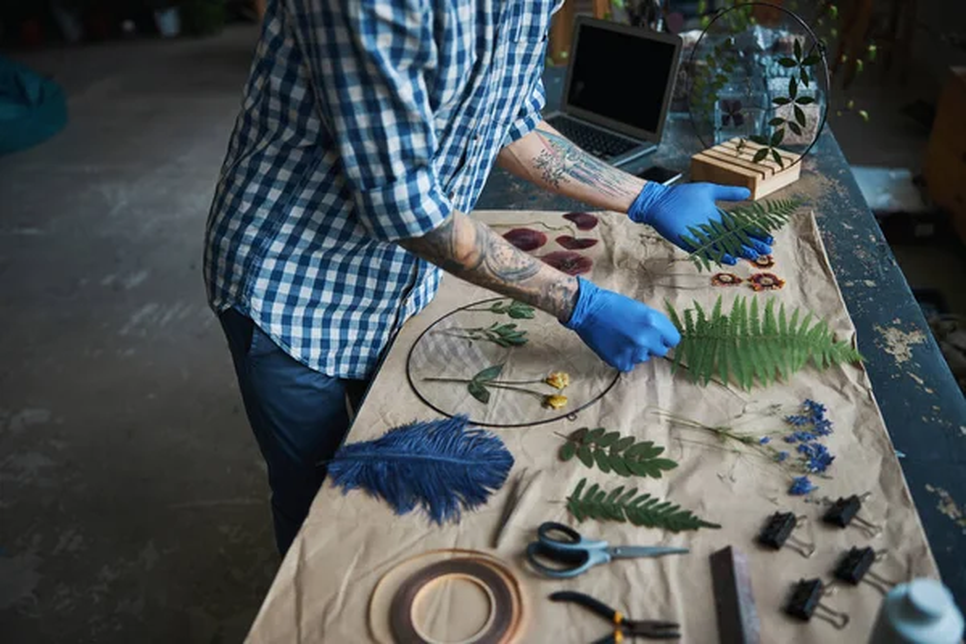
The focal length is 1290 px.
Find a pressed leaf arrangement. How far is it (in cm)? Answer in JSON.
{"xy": [754, 343], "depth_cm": 150.0}
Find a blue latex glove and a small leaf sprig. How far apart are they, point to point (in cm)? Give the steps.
Blue latex glove: at (689, 213), depth ≈ 173.5 cm
Small leaf sprig: at (630, 509), depth ≈ 130.7 cm
Gap across the image ≈ 36.0 cm
Depth gap = 173.5 − 130.7 = 42.8 cm
Straight-line distance = √(gap across the image² + depth gap²) = √(36.0² + 42.8²) = 55.9 cm
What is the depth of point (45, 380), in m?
2.809
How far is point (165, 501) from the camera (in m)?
2.400
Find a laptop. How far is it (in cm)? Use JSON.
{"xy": [617, 89], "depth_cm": 216.8}
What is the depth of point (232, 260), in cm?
154.1
